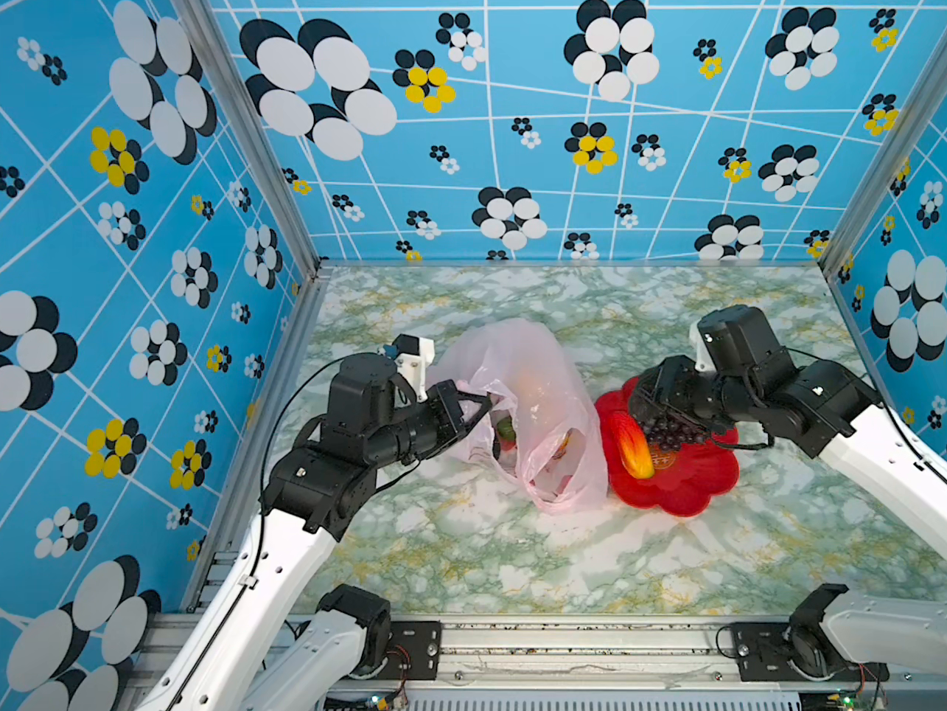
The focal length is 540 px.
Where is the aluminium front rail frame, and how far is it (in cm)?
(497, 675), 74.0 cm
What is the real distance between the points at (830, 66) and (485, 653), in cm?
107.8
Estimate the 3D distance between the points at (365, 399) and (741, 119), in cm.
84.1
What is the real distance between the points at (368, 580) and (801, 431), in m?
0.658
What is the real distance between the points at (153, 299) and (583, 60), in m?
0.764
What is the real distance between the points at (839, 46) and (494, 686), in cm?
111.7
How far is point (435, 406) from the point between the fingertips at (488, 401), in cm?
10.3
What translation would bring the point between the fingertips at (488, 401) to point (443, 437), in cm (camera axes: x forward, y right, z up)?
-9.1, -4.5, -2.7
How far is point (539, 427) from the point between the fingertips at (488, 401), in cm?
13.7
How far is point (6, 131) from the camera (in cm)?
56.9
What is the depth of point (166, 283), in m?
0.808
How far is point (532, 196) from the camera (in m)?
1.144
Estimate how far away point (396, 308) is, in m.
1.147
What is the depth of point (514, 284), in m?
1.194
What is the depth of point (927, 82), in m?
0.915
